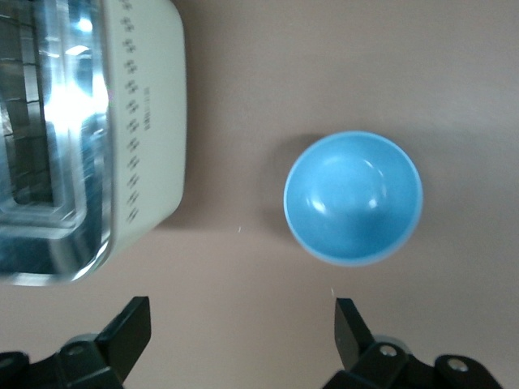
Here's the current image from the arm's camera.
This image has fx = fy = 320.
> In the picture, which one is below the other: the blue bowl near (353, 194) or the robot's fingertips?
the robot's fingertips
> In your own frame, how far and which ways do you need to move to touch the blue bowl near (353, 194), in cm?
right by 11.2 cm, up by 4.9 cm, forward by 19.1 cm
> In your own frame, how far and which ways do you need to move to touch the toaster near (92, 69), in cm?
left by 9.2 cm, up by 13.8 cm, forward by 3.6 cm
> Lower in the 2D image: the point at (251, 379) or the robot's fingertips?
the point at (251, 379)
